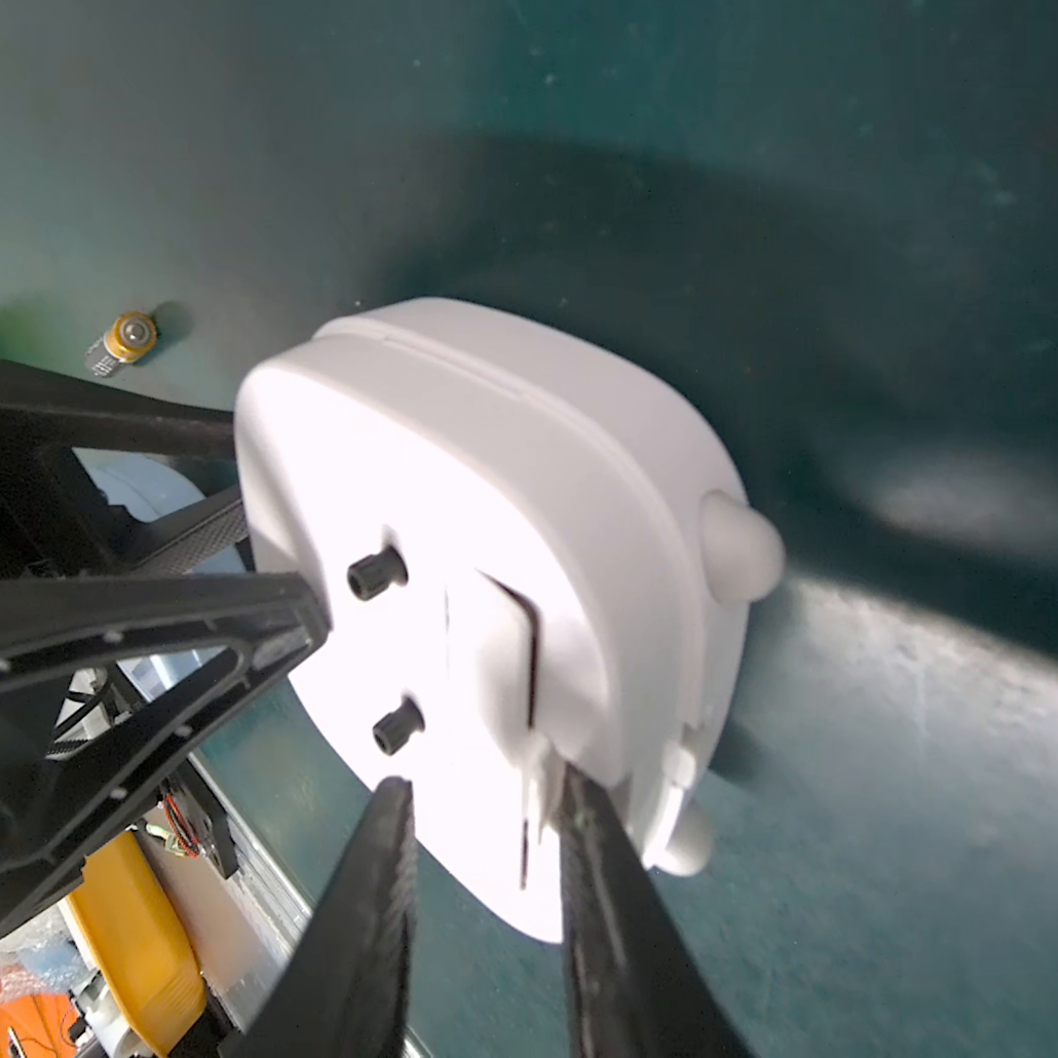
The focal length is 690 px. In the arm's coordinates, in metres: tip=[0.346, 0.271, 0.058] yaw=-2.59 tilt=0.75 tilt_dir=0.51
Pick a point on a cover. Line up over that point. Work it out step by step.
Cover: at (493, 658)
Spot straight below the gripper: (531, 763)
Gap right in the picture ~ -0.007 m
Gap up in the picture ~ 0.015 m
Picture right, in the arm's axes = (cos(yaw), sin(yaw)) = (cos(-2.59), sin(-2.59)) = (-0.852, -0.524)
Picture up, in the arm's axes = (-sin(yaw), cos(yaw)) = (0.524, -0.852)
Move = gap right * picture right + gap up * picture up = -0.007 * (-0.852, -0.524) + 0.015 * (0.524, -0.852) = (0.014, -0.009) m
Target = tip + move = (0.346, 0.271) + (0.014, -0.009) = (0.360, 0.262) m
Length of the move = sqrt(0.014**2 + (-0.009)**2) = 0.017 m
Lined up before the move (within 0.02 m)? 0.017 < 0.02, so yes
